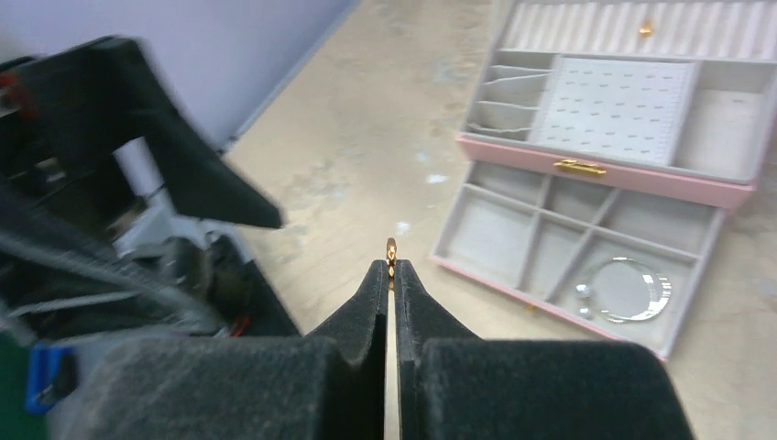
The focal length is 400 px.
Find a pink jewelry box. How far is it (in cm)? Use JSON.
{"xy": [638, 183], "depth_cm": 32.5}
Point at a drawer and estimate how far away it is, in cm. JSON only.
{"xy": [538, 228], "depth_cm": 38.8}
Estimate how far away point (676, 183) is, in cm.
30.2
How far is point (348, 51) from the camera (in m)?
0.597
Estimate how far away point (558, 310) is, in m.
0.348
